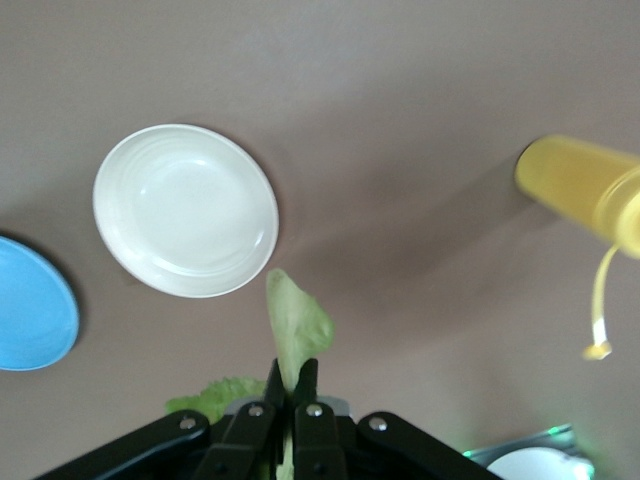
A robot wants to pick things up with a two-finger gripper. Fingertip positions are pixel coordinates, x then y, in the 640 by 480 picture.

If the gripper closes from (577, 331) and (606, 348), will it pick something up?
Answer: Yes

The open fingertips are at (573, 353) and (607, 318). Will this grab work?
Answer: Yes

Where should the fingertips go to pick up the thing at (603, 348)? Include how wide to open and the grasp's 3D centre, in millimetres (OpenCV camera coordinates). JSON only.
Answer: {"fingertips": [[576, 330], [610, 344]], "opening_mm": 54, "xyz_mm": [351, 125, 496]}

